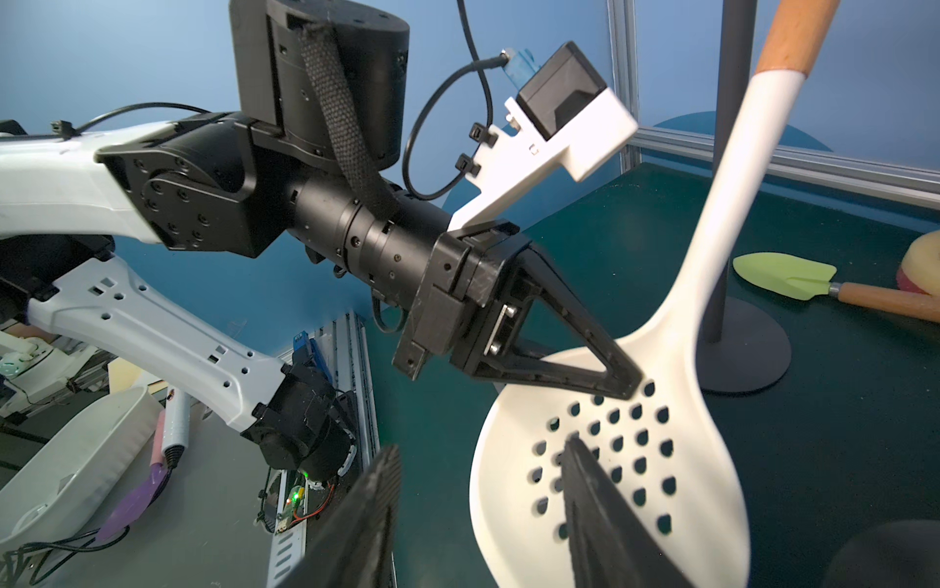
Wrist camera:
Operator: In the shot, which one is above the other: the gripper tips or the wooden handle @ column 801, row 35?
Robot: the wooden handle @ column 801, row 35
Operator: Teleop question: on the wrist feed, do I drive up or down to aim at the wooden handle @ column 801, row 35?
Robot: up
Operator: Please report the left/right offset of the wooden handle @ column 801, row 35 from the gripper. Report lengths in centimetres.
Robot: right: 11.9
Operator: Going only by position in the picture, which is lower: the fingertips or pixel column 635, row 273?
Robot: the fingertips
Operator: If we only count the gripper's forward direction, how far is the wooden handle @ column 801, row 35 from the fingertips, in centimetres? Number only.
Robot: 8.7
